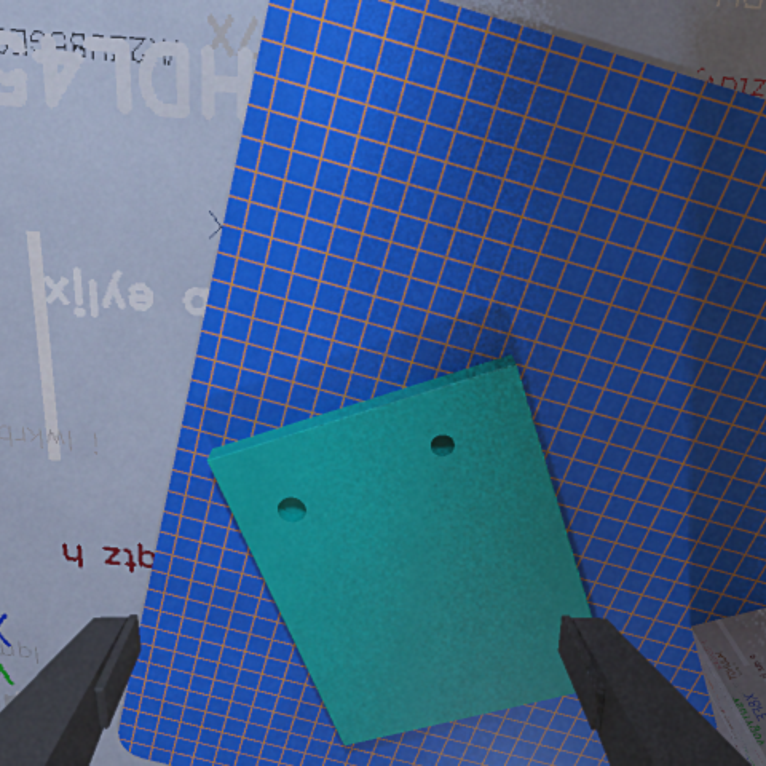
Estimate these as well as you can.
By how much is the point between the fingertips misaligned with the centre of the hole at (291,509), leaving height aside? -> 6.6 centimetres
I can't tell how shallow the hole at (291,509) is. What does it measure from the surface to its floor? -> 0.6 centimetres
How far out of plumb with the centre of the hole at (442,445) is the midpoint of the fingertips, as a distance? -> 4.0 centimetres
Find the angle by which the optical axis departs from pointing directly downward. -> 21 degrees
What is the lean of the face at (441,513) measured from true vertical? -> 90 degrees
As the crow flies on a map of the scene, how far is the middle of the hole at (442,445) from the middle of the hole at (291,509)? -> 6.7 centimetres
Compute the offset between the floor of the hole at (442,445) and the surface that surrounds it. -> 0.9 centimetres
